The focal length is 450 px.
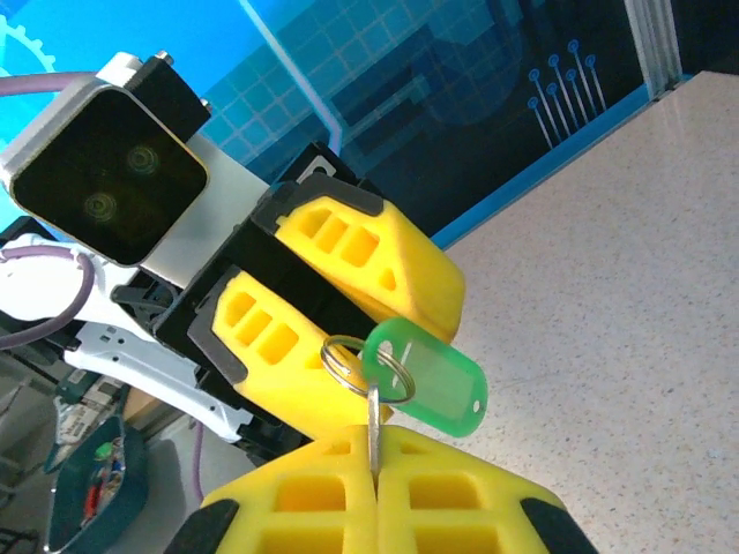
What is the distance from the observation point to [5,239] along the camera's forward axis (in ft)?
1.282

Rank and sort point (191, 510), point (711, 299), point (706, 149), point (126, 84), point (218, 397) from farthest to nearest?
point (191, 510), point (706, 149), point (711, 299), point (218, 397), point (126, 84)

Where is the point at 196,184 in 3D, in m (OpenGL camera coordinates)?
(-0.057, 0.032, -0.146)

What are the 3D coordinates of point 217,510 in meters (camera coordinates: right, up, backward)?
(-0.021, -0.032, -0.062)

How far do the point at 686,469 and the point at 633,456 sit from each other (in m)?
0.040

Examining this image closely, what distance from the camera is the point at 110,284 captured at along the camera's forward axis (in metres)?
0.319

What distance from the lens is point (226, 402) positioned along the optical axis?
170 mm

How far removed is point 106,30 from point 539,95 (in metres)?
0.638

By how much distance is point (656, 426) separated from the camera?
1.345 feet

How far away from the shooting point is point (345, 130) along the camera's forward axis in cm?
69.7

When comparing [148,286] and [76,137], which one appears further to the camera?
[148,286]

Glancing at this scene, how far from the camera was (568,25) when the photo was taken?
2.286ft

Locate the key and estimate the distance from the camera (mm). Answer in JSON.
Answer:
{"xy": [373, 429], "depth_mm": 77}

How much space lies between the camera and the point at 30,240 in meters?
0.377

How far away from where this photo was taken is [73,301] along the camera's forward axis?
32.6cm

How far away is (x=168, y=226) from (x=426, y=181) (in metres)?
0.667

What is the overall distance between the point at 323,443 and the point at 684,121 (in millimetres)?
775

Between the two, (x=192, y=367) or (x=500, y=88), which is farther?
(x=500, y=88)
